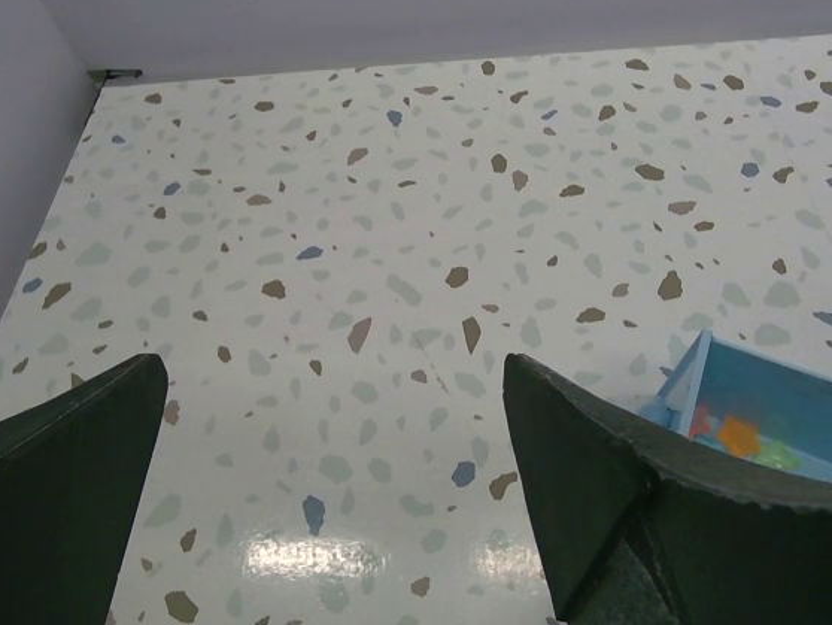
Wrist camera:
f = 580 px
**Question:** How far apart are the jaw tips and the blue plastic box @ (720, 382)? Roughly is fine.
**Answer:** The fingertips are 0.26 metres from the blue plastic box @ (720, 382).

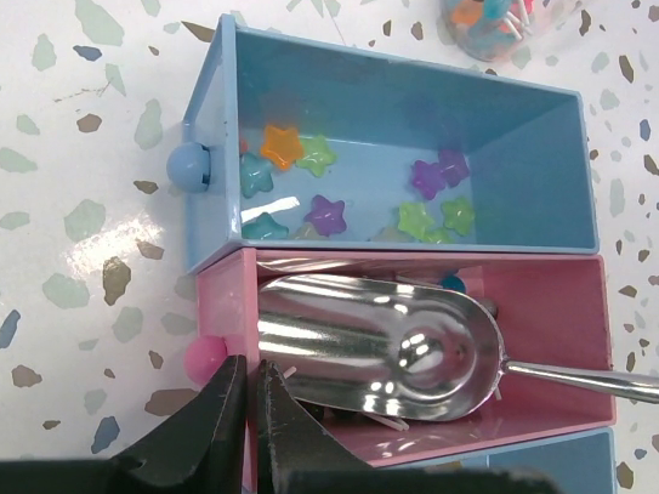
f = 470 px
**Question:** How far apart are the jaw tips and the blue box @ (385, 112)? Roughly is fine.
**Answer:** The fingertips are 0.14 metres from the blue box @ (385, 112).

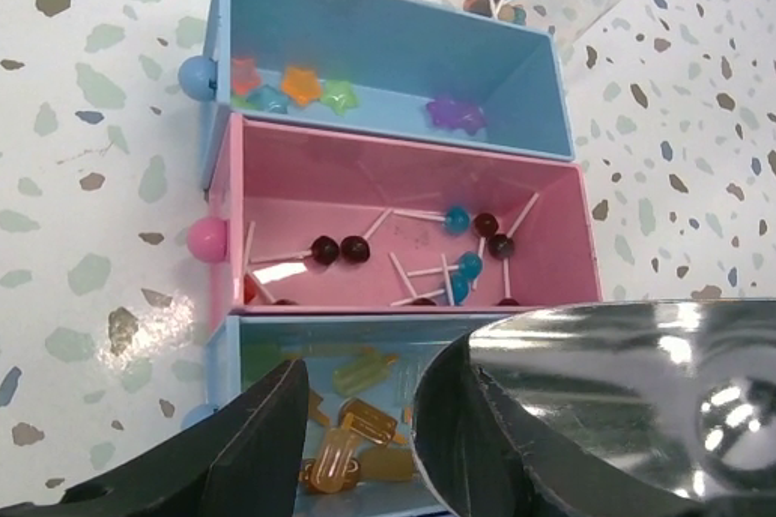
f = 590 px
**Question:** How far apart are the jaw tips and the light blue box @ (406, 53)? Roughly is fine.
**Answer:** The fingertips are 0.21 metres from the light blue box @ (406, 53).

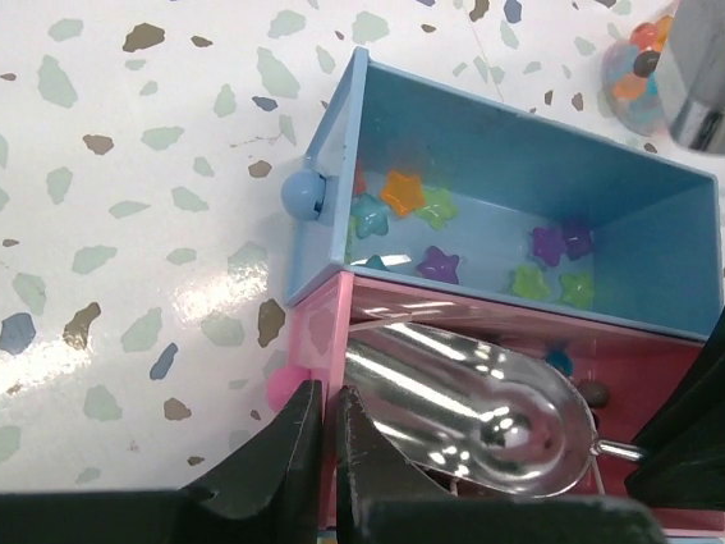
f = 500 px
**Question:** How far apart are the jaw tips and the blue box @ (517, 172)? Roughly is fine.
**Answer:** The fingertips are 0.14 metres from the blue box @ (517, 172).

